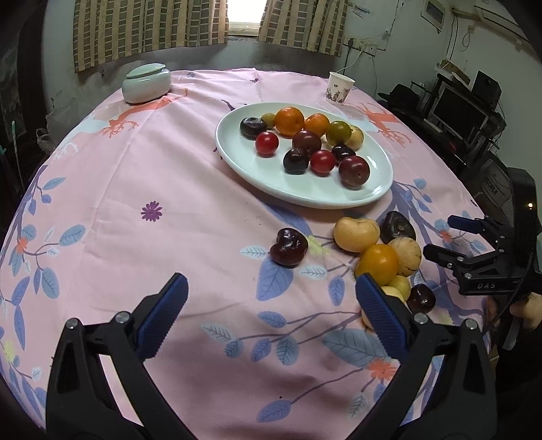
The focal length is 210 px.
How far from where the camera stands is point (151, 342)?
64 mm

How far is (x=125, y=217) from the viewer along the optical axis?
0.185m

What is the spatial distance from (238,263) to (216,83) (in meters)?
0.516

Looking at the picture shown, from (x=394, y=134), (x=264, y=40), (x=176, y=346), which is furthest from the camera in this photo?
(x=264, y=40)

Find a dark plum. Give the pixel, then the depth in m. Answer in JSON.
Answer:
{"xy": [289, 246], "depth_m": 0.170}

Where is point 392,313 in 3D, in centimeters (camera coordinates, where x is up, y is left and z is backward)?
(-4.2, -5.2, -7.0)

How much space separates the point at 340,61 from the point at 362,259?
131.5 centimetres

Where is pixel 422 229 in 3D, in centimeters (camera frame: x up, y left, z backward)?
(-2.0, -21.3, -23.5)

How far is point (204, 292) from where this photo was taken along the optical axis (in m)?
0.153

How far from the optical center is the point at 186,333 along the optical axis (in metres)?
0.130

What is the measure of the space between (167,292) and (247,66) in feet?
4.028

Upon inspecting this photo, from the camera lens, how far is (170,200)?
20.9 cm

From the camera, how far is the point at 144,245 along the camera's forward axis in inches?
6.71

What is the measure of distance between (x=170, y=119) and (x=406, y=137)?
0.530m

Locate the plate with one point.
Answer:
(305, 193)

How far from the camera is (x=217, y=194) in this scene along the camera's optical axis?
0.223 meters

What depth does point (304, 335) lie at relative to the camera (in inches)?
5.52

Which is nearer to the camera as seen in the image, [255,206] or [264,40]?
[255,206]

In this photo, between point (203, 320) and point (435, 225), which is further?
point (435, 225)
